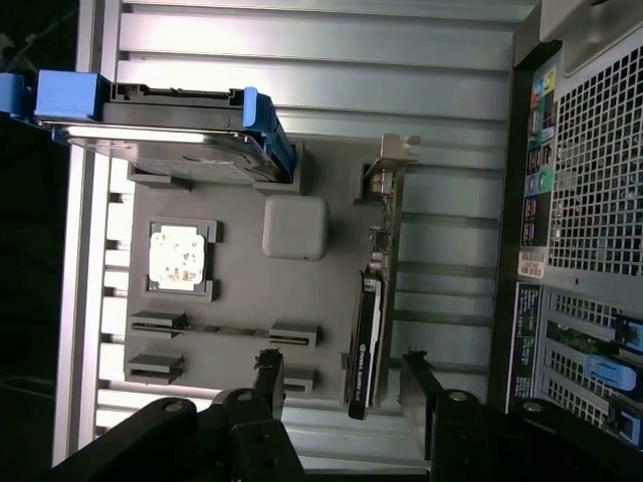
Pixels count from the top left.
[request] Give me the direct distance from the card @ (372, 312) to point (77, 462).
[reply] 182 mm
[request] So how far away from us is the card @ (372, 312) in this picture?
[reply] 240 mm
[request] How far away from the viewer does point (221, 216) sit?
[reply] 319 mm
